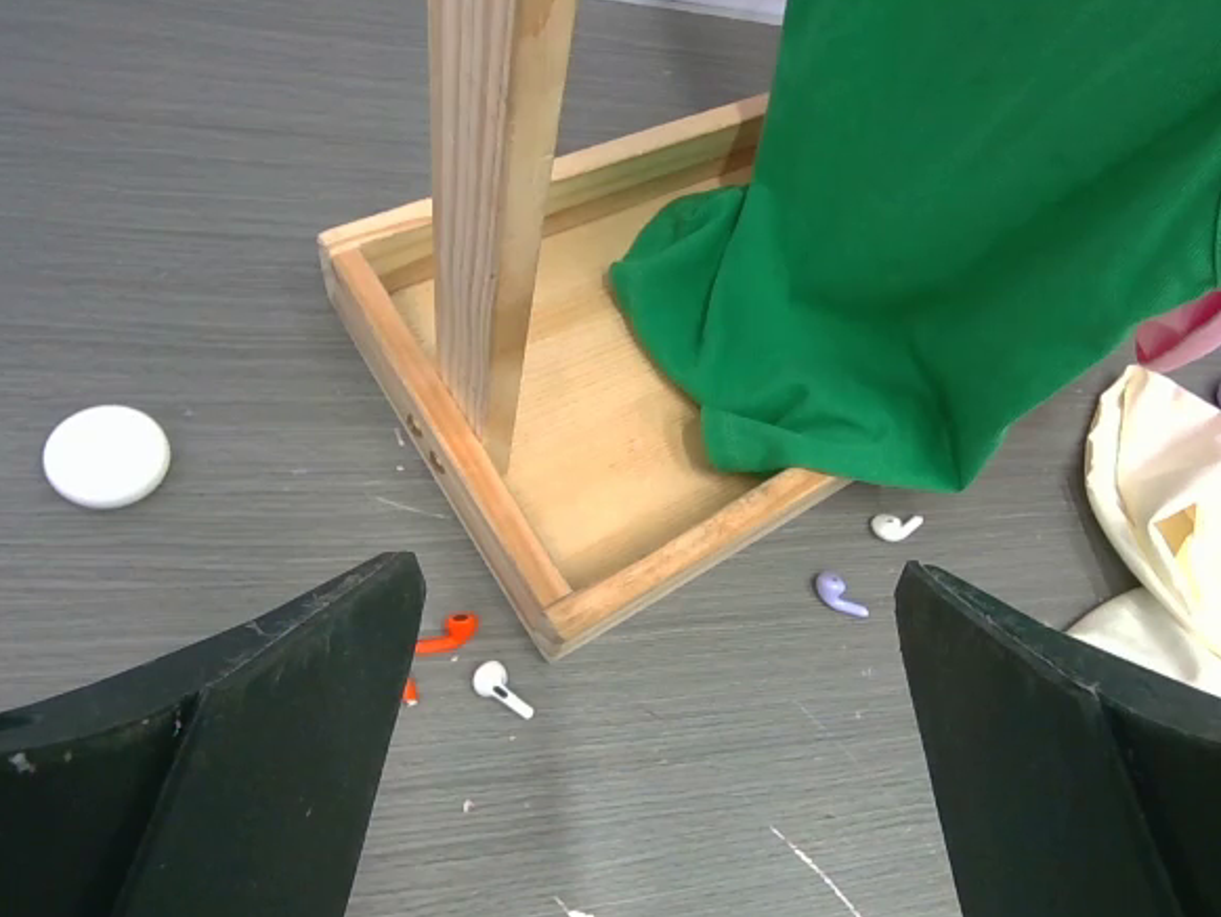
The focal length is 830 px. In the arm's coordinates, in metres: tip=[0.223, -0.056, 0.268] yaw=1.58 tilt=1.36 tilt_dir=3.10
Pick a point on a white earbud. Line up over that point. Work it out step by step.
White earbud: at (491, 676)
Where the gripper would land: (527, 766)
Offset right in the picture ≈ -0.020 m
Offset up in the picture ≈ 0.038 m
Picture right, in the arm's axes = (cos(yaw), sin(yaw)) = (cos(1.58), sin(1.58)) = (-0.009, 1.000)
Picture up, in the arm's axes = (-sin(yaw), cos(yaw)) = (-1.000, -0.009)
Move = offset right × picture right + offset up × picture up = -0.020 × (-0.009, 1.000) + 0.038 × (-1.000, -0.009) = (-0.038, -0.020) m
Target = tip + move = (0.223, -0.056) + (-0.038, -0.020) = (0.185, -0.076) m
Distance to move = √((-0.038)² + (-0.020)²) = 0.043 m
Lined up before moving (within 0.02 m)? 0.043 ≥ 0.02, so no
